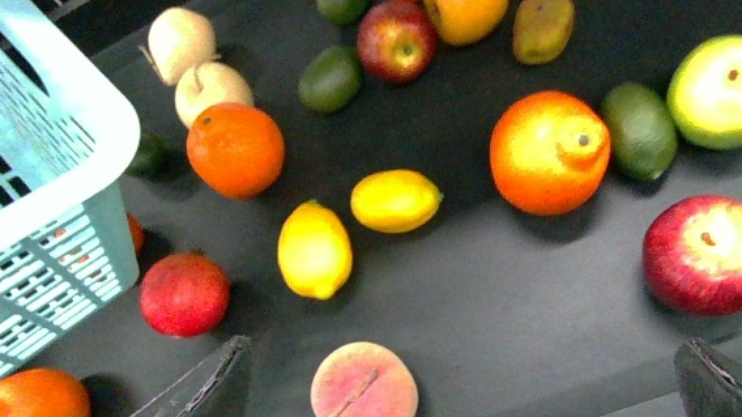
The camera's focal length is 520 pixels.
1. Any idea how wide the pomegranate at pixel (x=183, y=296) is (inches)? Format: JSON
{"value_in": 3.0}
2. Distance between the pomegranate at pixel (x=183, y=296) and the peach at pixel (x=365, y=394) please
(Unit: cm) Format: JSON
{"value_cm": 19.7}
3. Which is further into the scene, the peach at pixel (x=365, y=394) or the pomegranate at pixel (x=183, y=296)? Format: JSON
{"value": "pomegranate"}
